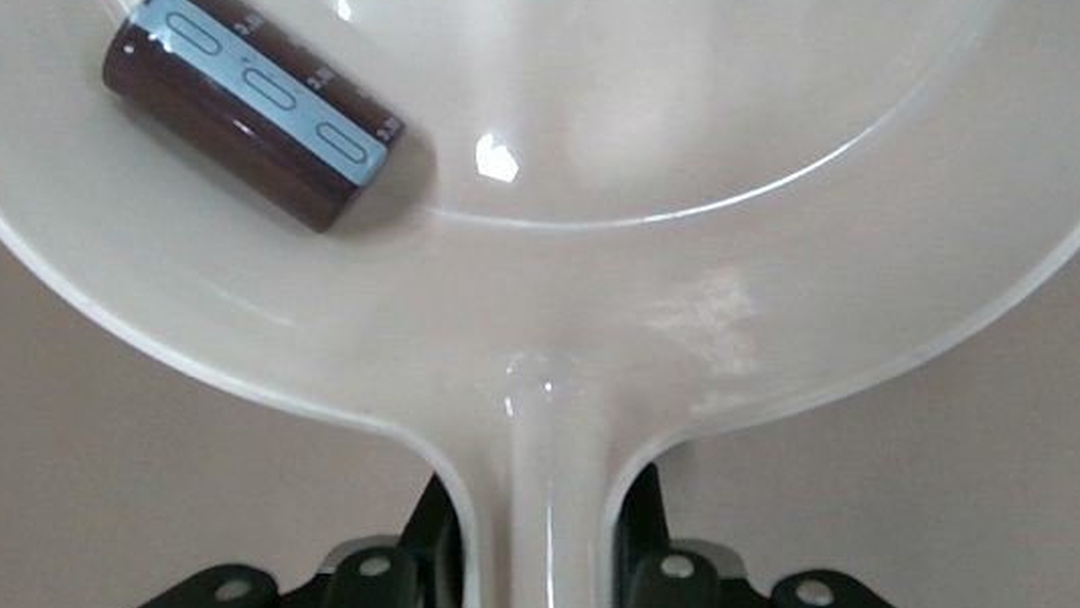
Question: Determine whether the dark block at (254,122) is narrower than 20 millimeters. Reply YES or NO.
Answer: NO

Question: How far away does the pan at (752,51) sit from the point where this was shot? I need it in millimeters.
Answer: That's 180 millimeters.

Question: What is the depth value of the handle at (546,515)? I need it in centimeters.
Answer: That's 13.9 centimeters.

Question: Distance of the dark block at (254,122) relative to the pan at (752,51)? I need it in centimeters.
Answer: Estimated: 11.0 centimeters.

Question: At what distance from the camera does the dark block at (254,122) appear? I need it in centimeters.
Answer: It's 16.3 centimeters away.

